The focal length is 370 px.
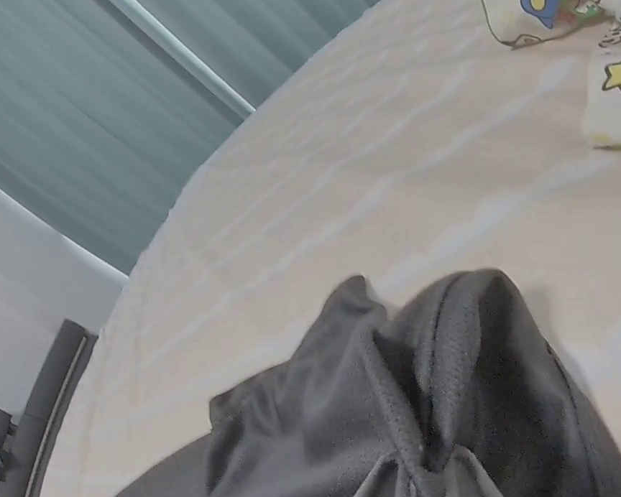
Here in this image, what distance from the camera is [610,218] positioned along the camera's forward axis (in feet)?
0.334

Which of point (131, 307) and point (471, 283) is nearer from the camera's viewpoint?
point (471, 283)

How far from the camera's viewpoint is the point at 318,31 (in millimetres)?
1366

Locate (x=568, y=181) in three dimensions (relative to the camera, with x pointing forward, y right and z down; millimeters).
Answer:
(125, 102, -29)

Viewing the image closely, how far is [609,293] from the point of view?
0.091 metres

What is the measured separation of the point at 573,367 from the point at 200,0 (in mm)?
1707

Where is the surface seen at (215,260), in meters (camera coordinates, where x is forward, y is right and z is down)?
(0.469, -0.117, 0.014)

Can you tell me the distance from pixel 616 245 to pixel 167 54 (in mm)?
1790

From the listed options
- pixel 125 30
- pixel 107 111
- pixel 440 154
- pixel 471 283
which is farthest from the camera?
pixel 107 111

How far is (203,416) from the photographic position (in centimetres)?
26.7

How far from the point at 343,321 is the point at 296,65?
1523 mm

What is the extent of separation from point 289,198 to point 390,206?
17.6 cm

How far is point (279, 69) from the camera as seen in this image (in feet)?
4.905

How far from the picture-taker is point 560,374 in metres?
0.086

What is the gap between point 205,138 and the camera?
1757mm

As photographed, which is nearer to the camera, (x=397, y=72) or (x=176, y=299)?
(x=397, y=72)

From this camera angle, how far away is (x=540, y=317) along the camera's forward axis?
0.107 metres

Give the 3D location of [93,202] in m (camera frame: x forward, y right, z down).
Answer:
(2.099, -1.263, -0.259)

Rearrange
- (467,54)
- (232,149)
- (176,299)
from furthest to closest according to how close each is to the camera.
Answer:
(232,149) > (176,299) > (467,54)

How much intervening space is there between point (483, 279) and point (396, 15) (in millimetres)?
662

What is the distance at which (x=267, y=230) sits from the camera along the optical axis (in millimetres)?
376

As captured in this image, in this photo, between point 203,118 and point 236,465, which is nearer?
point 236,465

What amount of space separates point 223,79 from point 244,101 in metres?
0.131
